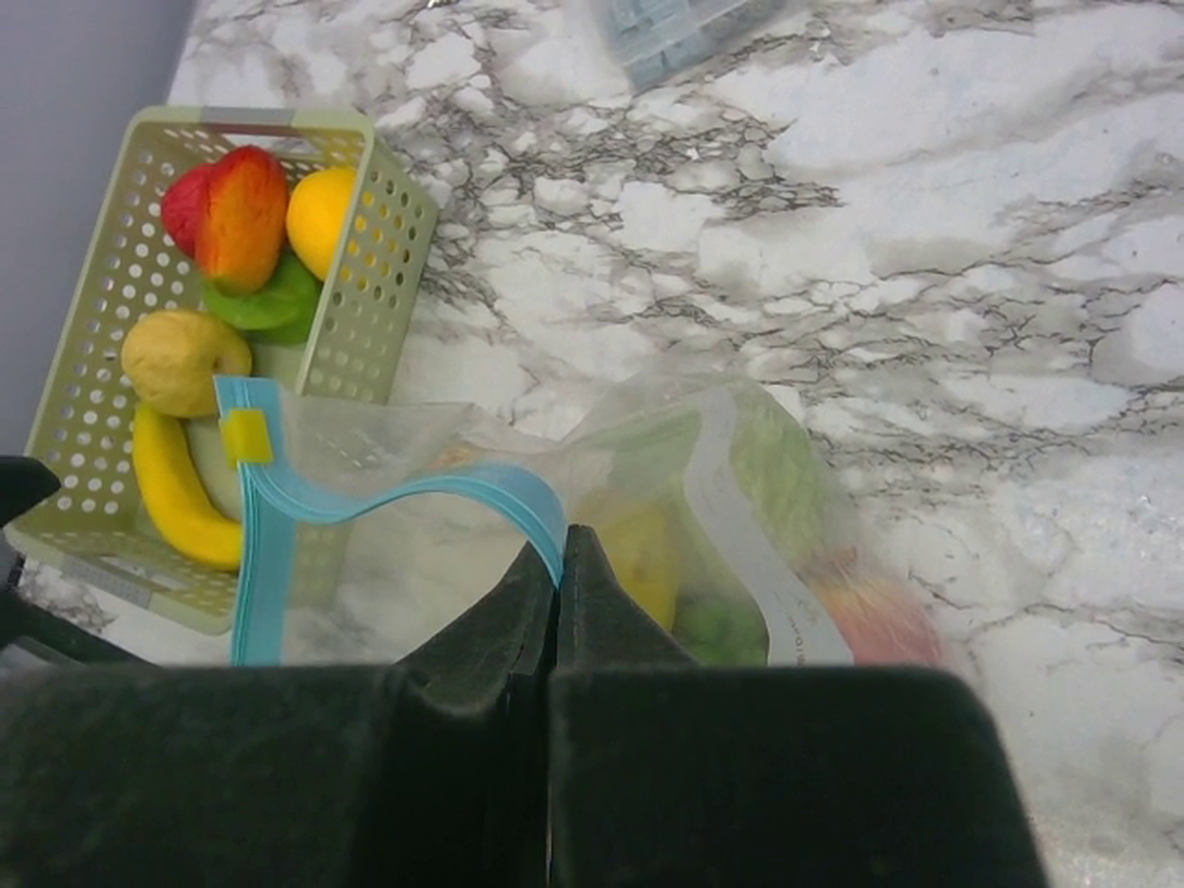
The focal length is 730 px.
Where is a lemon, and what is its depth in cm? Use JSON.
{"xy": [319, 204], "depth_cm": 42.6}
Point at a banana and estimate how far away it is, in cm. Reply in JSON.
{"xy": [182, 513], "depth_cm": 46.6}
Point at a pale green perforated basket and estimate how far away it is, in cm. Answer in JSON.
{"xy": [93, 531], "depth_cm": 48.7}
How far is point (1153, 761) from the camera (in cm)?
29.8
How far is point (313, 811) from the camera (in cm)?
3.0
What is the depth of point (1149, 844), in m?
0.295
